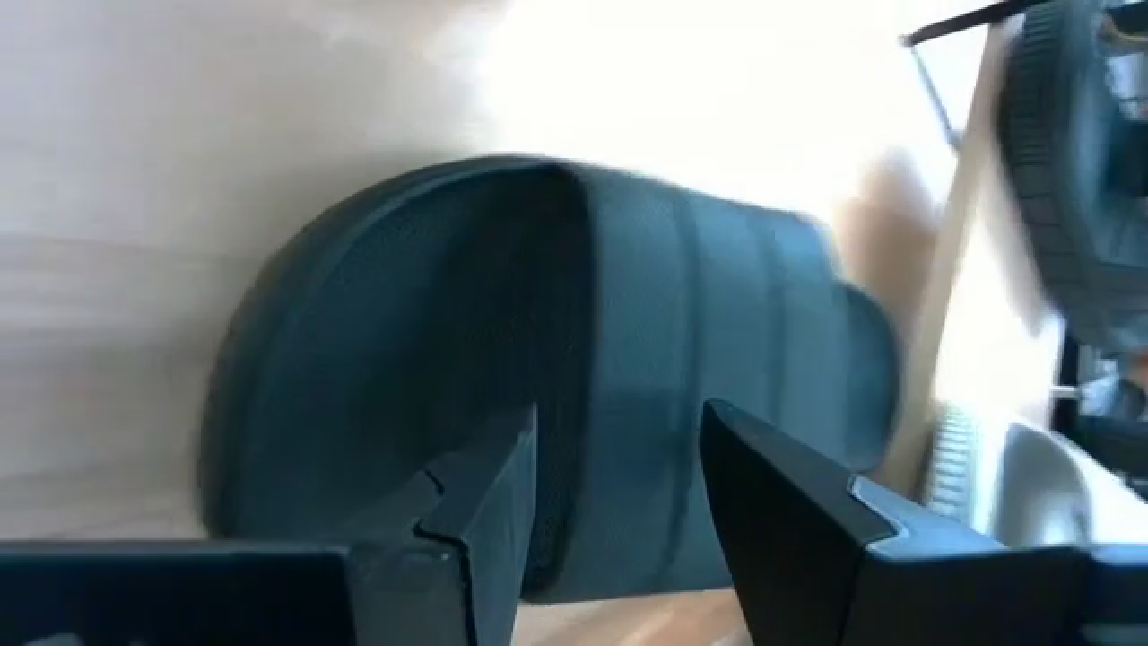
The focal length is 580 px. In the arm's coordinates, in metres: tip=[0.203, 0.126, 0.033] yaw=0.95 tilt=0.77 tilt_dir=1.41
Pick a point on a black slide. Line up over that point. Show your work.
Black slide: pixel (512, 284)
Spot straight below the gripper: (631, 428)
Error right in the picture ≈ -0.011 m
Error up in the picture ≈ 0.028 m
Picture right, in the arm's axes = (cos(yaw), sin(yaw)) = (cos(0.95), sin(0.95)) = (0.582, 0.813)
Picture up, in the arm's axes = (-sin(yaw), cos(yaw)) = (-0.813, 0.582)
Move = error right × picture right + error up × picture up = -0.011 × (0.582, 0.813) + 0.028 × (-0.813, 0.582) = (-0.029, 0.007) m
New position = tip + move = (0.203, 0.126) + (-0.029, 0.007) = (0.174, 0.133) m
Length of the move = √((-0.029)² + 0.007²) = 0.030 m
Lined up to begin with (within 0.02 m)? 0.030 ≥ 0.02, so no
